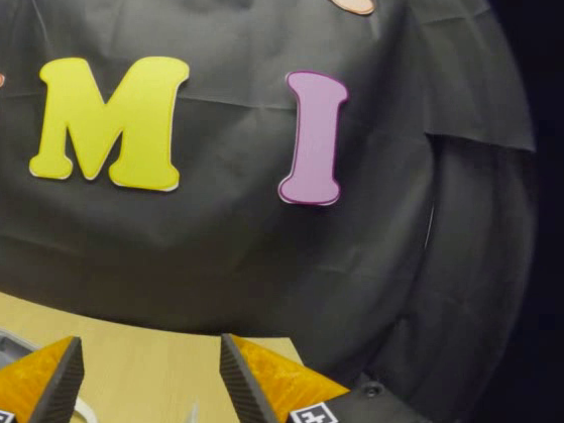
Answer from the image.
the surface at (141, 162) observed depth (cm) = 60.6
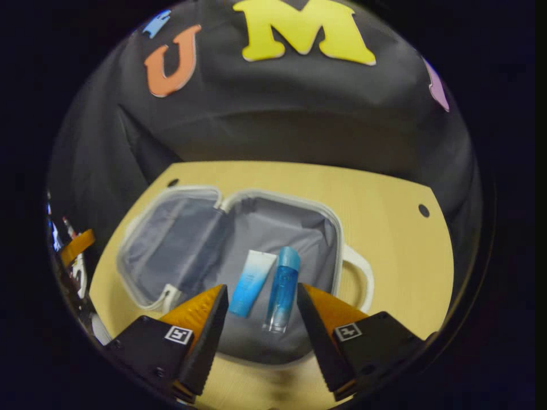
the surface at (371, 263) observed depth (cm) = 30.6
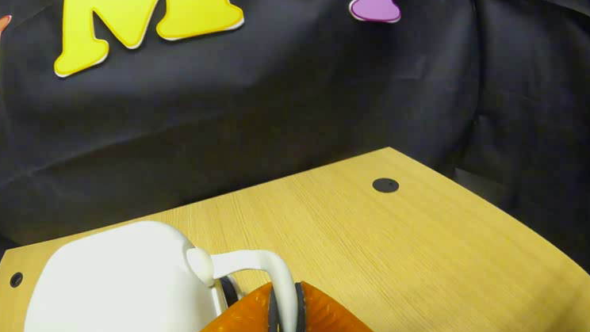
the surface at (194, 66) observed depth (cm) = 37.6
